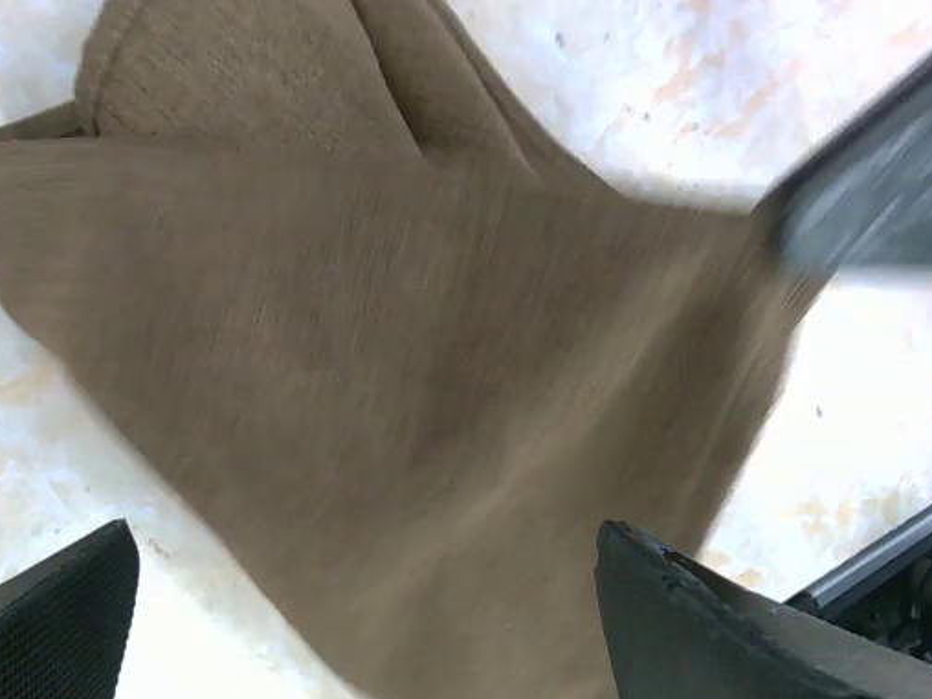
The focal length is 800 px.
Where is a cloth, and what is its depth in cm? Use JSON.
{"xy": [292, 362], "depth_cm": 28.4}
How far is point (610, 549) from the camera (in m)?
0.140
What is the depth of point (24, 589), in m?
0.108
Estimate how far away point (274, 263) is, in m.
0.277
